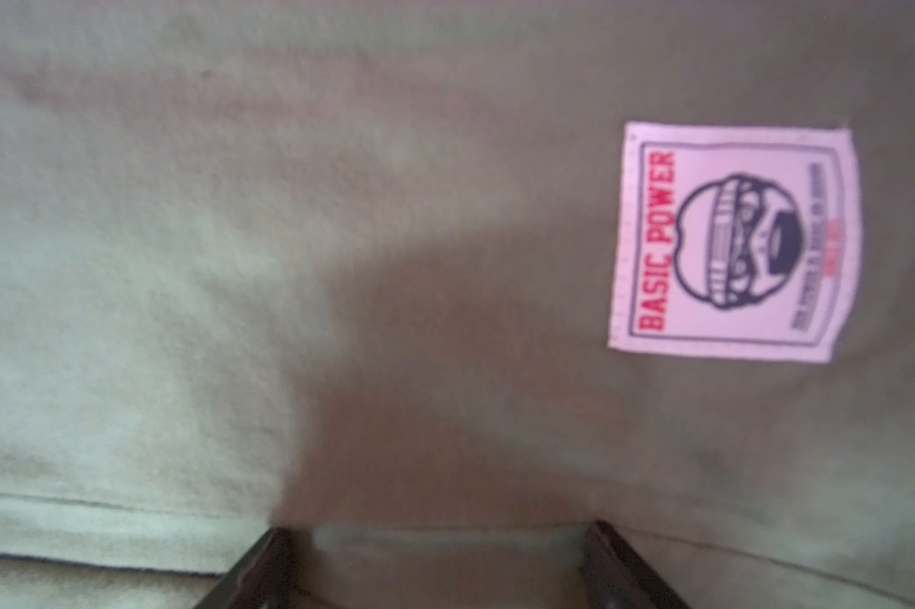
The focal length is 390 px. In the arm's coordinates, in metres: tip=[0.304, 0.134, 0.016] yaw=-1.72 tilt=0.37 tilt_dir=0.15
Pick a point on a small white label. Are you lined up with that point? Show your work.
Small white label: pixel (739, 232)
Where the gripper would land: (428, 549)
Gap right in the image ≈ 0.066 m
Gap up in the image ≈ 0.070 m
Image right, in the arm's axes = (cos(yaw), sin(yaw)) = (cos(-1.72), sin(-1.72)) = (-0.149, -0.989)
Image up, in the arm's axes = (-sin(yaw), cos(yaw)) = (0.989, -0.149)
Move = gap right × image right + gap up × image up = 0.066 × (-0.149, -0.989) + 0.070 × (0.989, -0.149) = (0.059, -0.076) m
Target = tip + move = (0.304, 0.134) + (0.059, -0.076) = (0.363, 0.058) m
Distance to move = √(0.059² + (-0.076)²) = 0.096 m
Lined up (within 0.02 m)? 0.096 ≥ 0.02, so no
